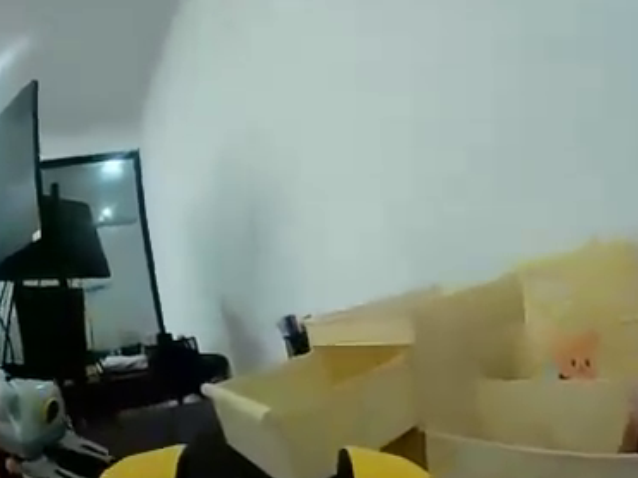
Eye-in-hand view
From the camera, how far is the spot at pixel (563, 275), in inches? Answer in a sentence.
The spot at pixel (563, 275) sits 9.0 in from the camera.
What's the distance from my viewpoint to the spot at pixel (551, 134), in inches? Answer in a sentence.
In camera coordinates, the spot at pixel (551, 134) has a depth of 14.6 in.
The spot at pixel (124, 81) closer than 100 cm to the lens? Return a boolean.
false
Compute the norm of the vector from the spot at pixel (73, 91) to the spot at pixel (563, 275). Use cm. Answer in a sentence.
The distance separating the spot at pixel (73, 91) and the spot at pixel (563, 275) is roughly 242.6 cm.
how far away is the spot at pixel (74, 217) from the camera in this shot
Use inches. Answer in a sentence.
Seen from the camera, the spot at pixel (74, 217) lies at a depth of 45.9 in.
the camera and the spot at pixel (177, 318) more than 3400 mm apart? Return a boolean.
false
